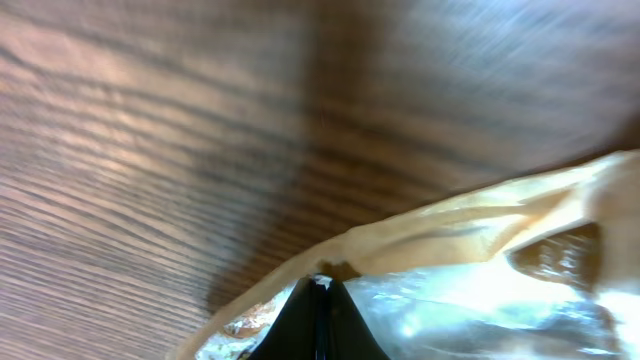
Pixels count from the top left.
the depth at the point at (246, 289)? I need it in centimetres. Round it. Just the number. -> 11
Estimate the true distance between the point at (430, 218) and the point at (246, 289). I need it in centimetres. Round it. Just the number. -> 7
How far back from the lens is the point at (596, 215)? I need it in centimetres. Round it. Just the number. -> 8
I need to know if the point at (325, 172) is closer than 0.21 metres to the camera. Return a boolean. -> True
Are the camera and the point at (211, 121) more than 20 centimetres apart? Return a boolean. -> False
